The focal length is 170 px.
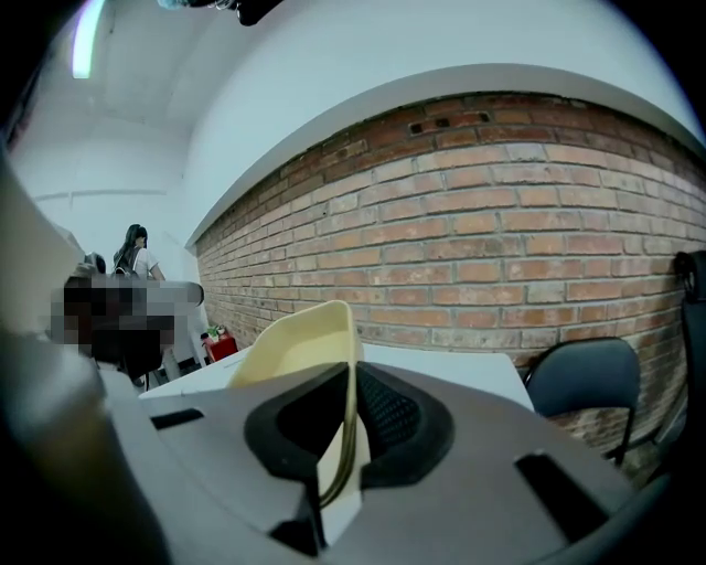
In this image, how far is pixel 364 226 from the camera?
47.2 cm

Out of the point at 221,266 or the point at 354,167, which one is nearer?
the point at 354,167

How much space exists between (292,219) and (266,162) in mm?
240

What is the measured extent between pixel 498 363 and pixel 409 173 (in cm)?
52.2

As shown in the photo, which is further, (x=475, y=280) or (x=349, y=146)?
(x=349, y=146)

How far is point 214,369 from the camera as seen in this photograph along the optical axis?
376 millimetres

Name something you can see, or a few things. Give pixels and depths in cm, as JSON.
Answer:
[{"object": "container", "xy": [287, 343], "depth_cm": 18.3}]

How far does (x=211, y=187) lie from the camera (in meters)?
0.732

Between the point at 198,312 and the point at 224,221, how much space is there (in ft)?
4.363

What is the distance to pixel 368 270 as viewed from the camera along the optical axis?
1.576 ft

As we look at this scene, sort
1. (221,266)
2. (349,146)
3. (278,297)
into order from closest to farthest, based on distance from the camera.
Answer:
(349,146)
(278,297)
(221,266)

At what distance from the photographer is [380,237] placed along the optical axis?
44.8 cm

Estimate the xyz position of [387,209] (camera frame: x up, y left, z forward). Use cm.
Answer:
(19.5, -9.6, 42.5)

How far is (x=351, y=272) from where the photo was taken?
51.0 cm

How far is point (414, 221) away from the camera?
400 millimetres

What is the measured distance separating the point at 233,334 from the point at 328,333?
4.481 ft

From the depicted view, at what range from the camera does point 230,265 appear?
37.88 inches

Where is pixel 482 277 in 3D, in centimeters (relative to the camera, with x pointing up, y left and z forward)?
(0.8, -30.9, 33.6)
